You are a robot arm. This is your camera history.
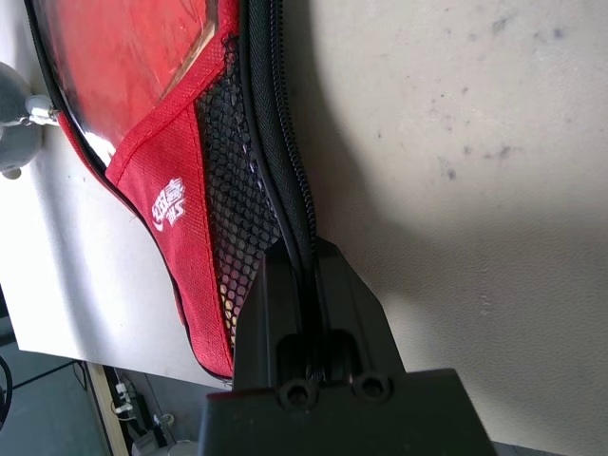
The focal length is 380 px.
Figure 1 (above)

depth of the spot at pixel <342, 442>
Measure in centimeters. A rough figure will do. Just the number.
6
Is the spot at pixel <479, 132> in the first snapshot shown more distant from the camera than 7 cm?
yes
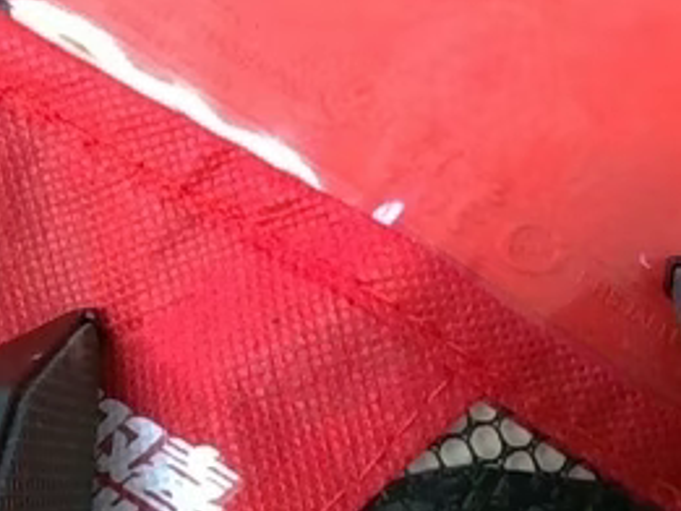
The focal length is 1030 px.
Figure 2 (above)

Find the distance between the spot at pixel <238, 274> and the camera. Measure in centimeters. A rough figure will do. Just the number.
15
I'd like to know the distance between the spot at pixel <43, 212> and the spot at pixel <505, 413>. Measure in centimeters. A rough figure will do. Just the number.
7
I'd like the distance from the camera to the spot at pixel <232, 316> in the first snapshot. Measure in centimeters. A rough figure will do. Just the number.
15
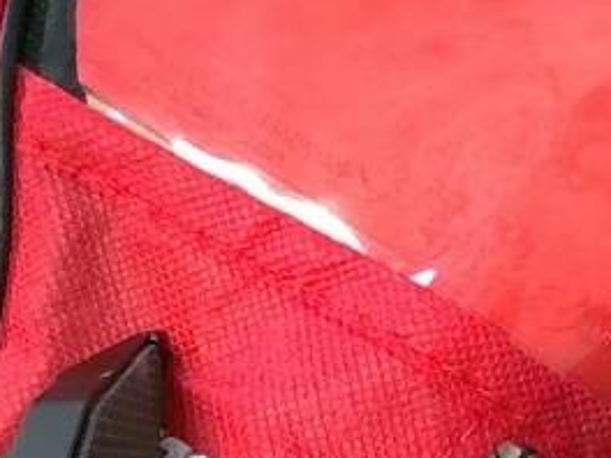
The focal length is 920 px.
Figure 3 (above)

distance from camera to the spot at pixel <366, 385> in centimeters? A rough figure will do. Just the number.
13
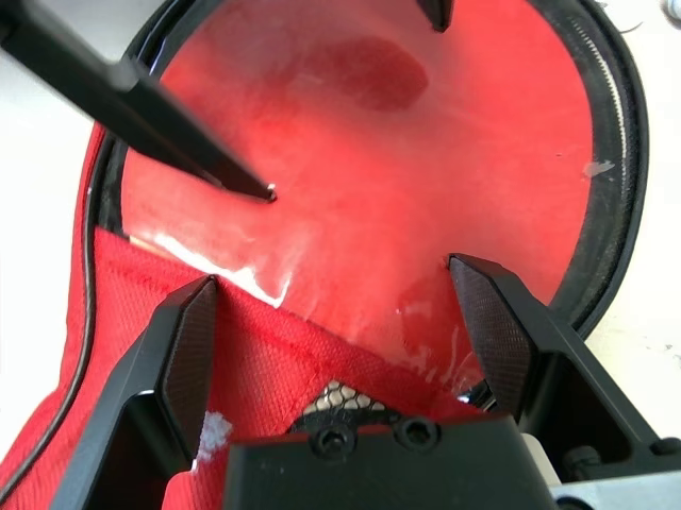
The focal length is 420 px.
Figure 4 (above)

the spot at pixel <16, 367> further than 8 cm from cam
yes
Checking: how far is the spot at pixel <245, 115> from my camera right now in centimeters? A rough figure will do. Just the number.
16
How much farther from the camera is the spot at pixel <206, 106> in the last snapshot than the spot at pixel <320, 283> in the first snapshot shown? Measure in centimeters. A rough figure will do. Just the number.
5
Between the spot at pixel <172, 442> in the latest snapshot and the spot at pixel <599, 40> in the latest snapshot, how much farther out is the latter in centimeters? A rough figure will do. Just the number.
9
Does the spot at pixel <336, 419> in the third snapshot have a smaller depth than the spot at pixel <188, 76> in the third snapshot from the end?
yes
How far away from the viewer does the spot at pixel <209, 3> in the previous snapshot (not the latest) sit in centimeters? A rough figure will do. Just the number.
16
